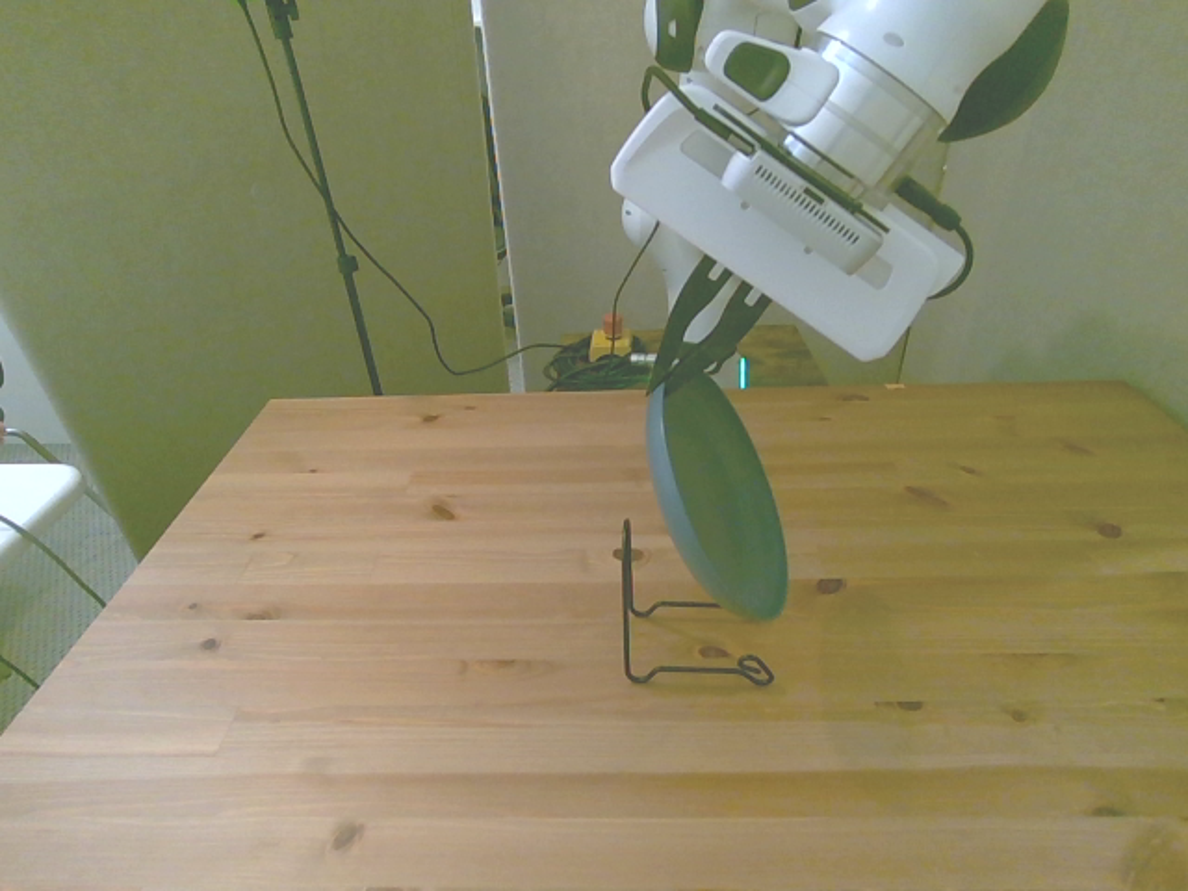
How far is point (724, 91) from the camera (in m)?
0.39
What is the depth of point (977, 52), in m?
0.35
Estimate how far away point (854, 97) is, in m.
0.36
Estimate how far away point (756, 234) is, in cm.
42.2
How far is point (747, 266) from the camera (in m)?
0.43
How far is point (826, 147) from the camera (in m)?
0.37
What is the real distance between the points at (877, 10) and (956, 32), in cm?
3.9
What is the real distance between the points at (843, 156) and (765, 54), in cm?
6.5
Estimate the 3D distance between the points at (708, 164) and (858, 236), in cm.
9.5
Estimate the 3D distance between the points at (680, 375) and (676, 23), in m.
0.48
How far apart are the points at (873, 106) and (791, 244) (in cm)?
8.2
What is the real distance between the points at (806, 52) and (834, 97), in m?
0.03
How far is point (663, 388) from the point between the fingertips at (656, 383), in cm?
1.3
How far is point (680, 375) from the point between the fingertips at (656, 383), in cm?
2.3
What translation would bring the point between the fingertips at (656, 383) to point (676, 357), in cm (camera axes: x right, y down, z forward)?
1.1, -1.5, -2.2
